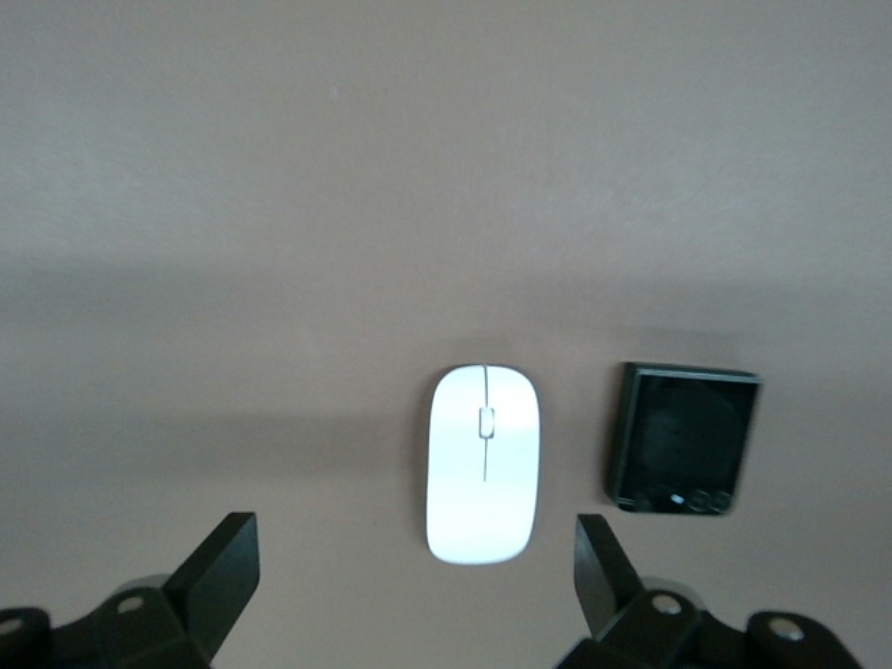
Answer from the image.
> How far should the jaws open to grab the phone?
7.4 cm.
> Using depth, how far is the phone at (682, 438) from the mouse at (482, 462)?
11.2 cm.
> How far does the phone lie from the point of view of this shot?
29.3 cm.
